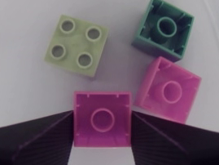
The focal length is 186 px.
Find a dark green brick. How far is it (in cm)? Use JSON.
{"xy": [164, 28], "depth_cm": 11.5}
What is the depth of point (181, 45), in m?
0.107
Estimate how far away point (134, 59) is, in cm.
12.5
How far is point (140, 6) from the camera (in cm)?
13.2
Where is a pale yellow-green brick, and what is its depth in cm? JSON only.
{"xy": [75, 45], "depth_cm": 10.7}
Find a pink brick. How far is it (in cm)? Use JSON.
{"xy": [168, 88], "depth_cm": 10.6}
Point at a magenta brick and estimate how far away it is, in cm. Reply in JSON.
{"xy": [101, 117], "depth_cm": 9.2}
